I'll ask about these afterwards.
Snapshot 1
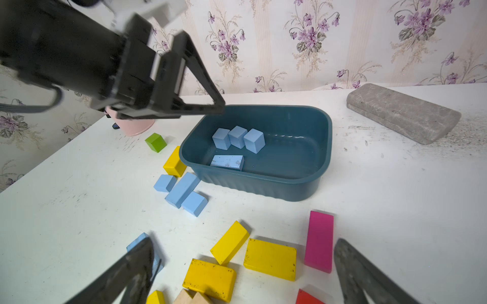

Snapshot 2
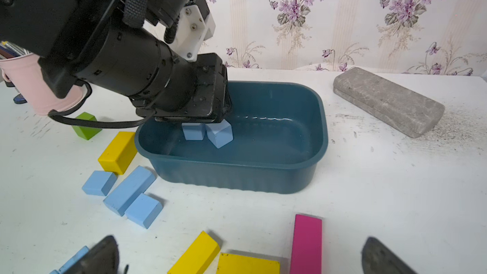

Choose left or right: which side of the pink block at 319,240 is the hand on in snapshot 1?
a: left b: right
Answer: a
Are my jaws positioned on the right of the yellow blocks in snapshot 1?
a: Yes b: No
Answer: b
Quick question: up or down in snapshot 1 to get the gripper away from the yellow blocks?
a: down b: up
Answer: b
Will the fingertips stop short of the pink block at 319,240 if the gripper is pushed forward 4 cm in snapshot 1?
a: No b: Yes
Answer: b
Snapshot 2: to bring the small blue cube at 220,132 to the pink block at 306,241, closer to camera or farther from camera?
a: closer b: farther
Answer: a
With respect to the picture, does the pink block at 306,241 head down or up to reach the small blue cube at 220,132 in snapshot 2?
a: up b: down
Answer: a
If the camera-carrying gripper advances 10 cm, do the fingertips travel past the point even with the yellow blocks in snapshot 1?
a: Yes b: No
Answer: a
